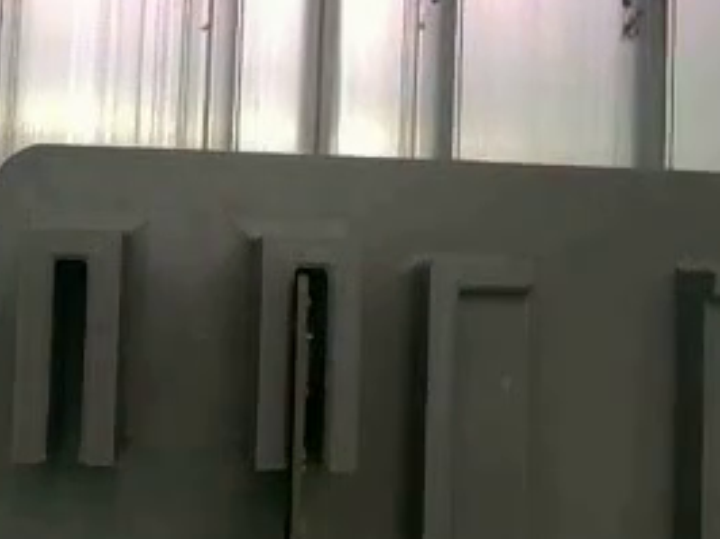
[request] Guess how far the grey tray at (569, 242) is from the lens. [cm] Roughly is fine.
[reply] 19
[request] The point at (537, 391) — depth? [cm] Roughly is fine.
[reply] 19
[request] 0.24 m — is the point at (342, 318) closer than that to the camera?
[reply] yes
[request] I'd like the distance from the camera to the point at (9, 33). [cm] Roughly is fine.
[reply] 19
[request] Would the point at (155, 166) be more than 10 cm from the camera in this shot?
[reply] yes
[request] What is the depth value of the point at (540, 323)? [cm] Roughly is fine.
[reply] 19
